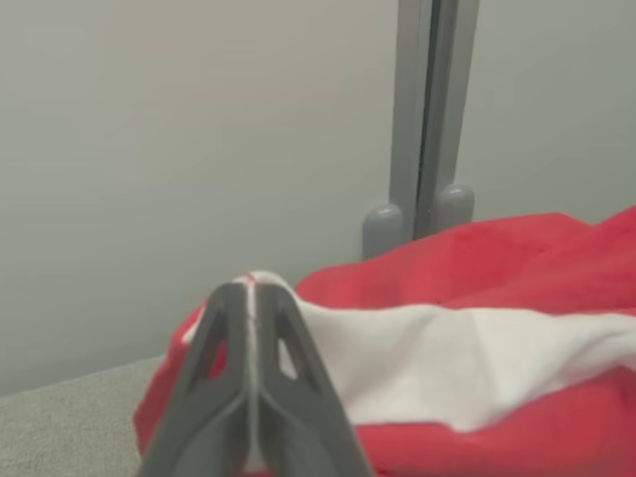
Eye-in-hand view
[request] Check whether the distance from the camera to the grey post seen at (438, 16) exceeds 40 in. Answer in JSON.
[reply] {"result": false}
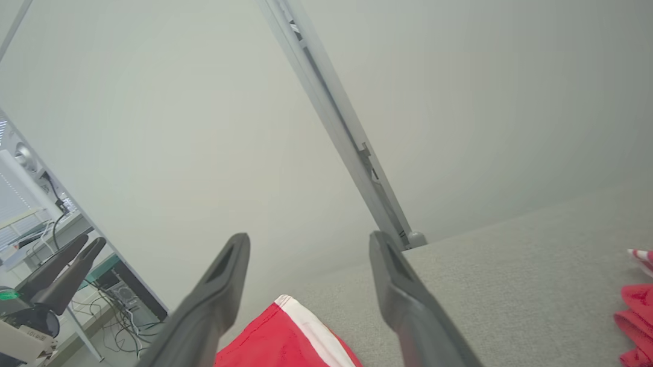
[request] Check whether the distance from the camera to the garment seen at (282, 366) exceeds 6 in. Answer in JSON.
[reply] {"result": true}
